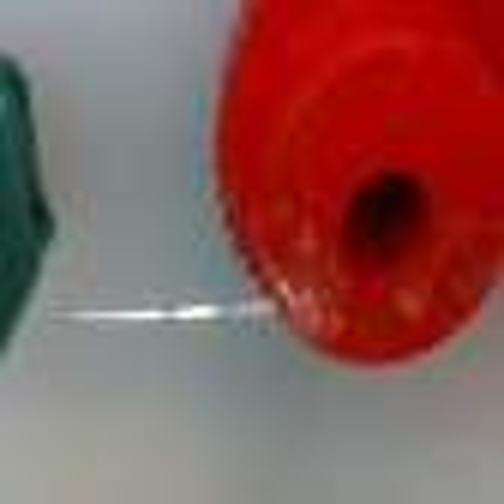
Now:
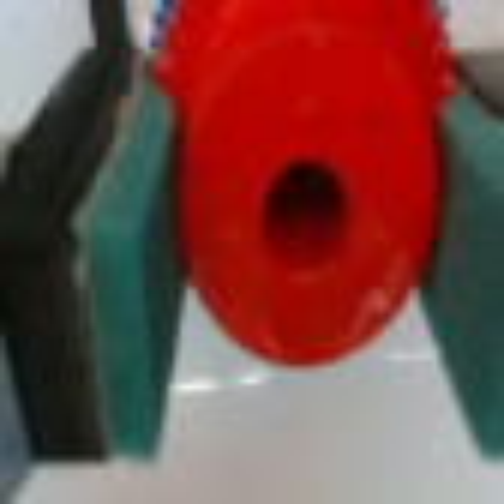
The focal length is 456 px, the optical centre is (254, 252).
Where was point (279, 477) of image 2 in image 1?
out of view
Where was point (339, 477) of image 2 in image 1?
out of view
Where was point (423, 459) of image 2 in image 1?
out of view
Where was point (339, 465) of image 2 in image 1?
out of view
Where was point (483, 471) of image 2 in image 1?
out of view
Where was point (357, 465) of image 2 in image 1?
out of view
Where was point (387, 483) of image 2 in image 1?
out of view
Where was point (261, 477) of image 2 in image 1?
out of view
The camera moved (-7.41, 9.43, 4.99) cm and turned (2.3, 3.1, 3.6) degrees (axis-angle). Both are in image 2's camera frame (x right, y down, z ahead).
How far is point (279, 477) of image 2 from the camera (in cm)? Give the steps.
Match in image 1: out of view, so can't triangulate
Estimated depth: about 37.3 cm
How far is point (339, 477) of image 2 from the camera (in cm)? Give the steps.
Match in image 1: out of view, so can't triangulate
Estimated depth: about 37.4 cm
